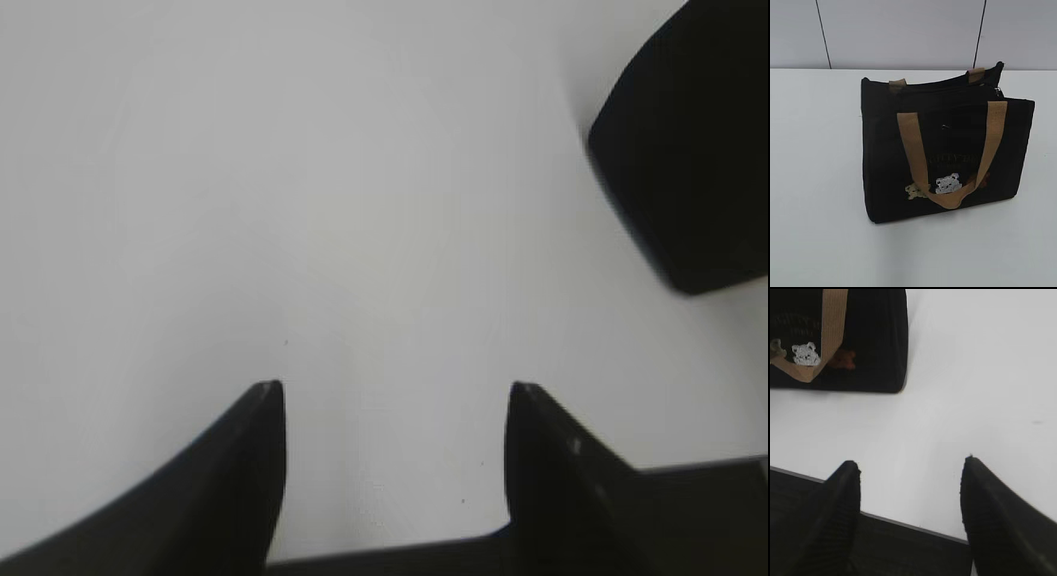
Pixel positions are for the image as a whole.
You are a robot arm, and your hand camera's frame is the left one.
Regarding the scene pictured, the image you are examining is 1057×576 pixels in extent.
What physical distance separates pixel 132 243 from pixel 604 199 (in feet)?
0.981

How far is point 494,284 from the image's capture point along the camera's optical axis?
0.351 meters

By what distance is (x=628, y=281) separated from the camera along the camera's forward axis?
362 mm

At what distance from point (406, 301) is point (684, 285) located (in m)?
0.175

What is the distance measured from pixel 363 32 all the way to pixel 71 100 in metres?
0.222

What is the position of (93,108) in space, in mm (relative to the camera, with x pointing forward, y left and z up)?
(409, 200, 110)

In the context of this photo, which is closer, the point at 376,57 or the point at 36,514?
the point at 36,514

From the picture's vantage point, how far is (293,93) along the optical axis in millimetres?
429

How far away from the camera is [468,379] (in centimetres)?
31.8

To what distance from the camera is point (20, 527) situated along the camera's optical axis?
0.864 feet

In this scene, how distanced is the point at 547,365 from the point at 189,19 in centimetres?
37.8

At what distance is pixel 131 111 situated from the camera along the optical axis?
0.410 metres

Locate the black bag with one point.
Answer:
(690,144)

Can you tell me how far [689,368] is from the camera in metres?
0.335

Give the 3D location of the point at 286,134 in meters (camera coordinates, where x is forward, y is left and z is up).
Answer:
(0.407, 0.067, 0.093)

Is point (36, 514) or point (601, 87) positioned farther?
point (601, 87)

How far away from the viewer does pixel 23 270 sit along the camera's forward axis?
0.334 m
